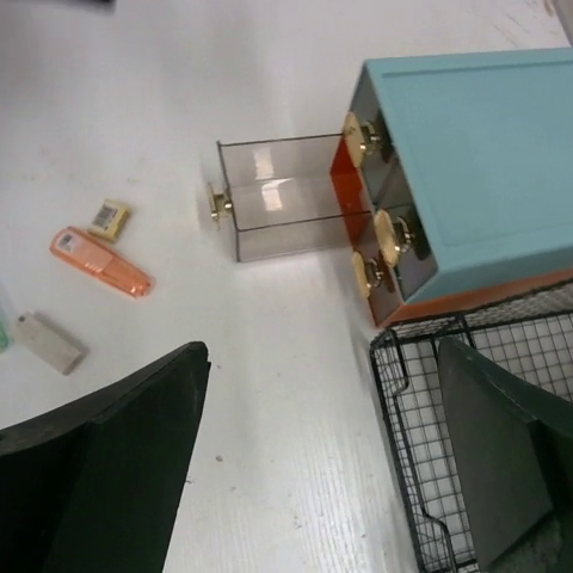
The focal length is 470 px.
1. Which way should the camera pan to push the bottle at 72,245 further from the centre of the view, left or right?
right
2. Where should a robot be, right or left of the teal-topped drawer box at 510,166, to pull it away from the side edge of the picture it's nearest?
left
